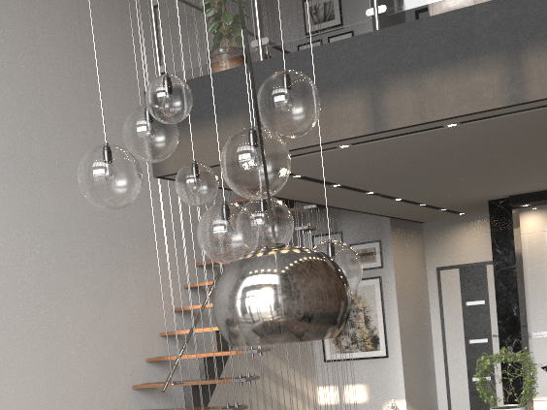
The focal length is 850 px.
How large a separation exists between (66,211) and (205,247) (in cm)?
414

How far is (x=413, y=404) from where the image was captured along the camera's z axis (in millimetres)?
10215

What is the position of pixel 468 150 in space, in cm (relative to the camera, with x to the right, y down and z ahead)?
(143, -39, 639)

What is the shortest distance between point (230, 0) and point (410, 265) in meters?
5.42

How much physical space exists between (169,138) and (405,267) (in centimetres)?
745

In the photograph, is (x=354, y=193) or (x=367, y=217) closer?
(x=354, y=193)

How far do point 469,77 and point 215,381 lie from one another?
3287 mm

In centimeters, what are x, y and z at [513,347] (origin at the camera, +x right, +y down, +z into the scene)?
(266, 154, 923)

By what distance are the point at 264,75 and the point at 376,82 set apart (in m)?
0.80

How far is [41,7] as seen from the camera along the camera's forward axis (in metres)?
7.38

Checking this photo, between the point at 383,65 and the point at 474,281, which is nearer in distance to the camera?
the point at 383,65

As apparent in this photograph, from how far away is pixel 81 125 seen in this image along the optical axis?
7.54 metres

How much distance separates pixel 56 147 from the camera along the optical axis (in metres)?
7.22

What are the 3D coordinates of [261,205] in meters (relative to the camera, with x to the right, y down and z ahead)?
(-0.05, 0.00, 3.52)

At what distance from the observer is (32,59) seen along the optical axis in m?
7.17

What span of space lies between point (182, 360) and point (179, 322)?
368 millimetres

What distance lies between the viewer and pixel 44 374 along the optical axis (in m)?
6.58

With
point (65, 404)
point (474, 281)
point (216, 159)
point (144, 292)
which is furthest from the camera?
point (474, 281)

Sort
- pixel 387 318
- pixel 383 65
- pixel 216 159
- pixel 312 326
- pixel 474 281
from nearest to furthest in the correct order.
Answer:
pixel 312 326
pixel 383 65
pixel 216 159
pixel 387 318
pixel 474 281

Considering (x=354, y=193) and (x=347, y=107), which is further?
(x=354, y=193)

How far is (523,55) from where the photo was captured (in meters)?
5.07

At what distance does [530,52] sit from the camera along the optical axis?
5047 millimetres

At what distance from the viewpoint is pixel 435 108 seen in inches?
208
